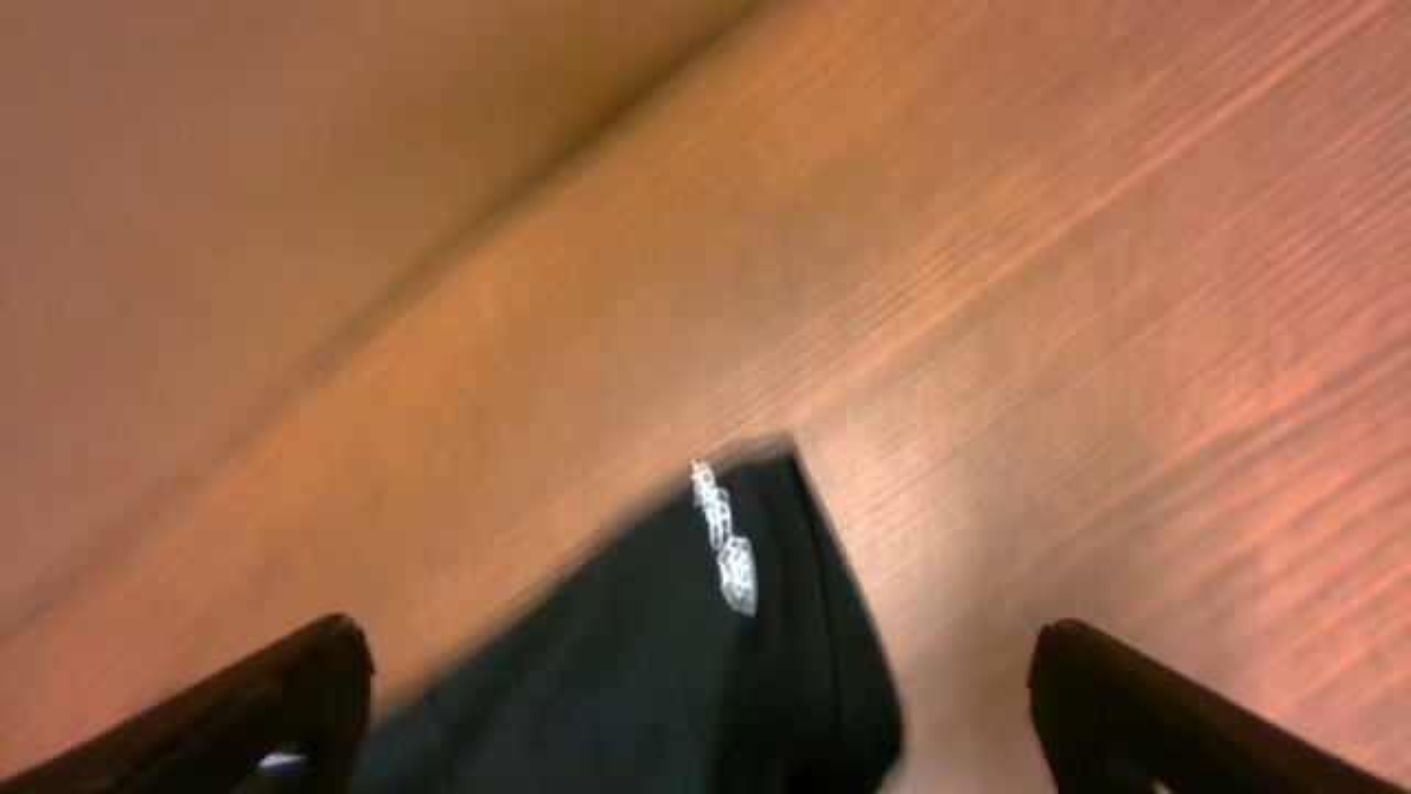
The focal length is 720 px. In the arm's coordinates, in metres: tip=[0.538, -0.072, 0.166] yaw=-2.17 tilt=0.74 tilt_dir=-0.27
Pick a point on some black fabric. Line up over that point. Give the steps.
Black fabric: at (644, 691)
Going straight down, the gripper lands at: (834, 612)
Error right in the picture ~ -0.072 m
Error up in the picture ~ -0.030 m
Picture right, in the arm's axes = (cos(yaw), sin(yaw)) = (cos(-2.17), sin(-2.17)) = (-0.564, -0.826)
Picture up, in the arm's axes = (-sin(yaw), cos(yaw)) = (0.826, -0.564)
Move = error right * picture right + error up * picture up = -0.072 * (-0.564, -0.826) + (-0.030) * (0.826, -0.564) = (0.016, 0.076) m
Goal = tip + move = (0.538, -0.072) + (0.016, 0.076) = (0.554, 0.004) m
Distance to move = sqrt(0.016**2 + 0.076**2) = 0.078 m
Lined up before the move (within 0.02 m)? 0.078 >= 0.02, so no
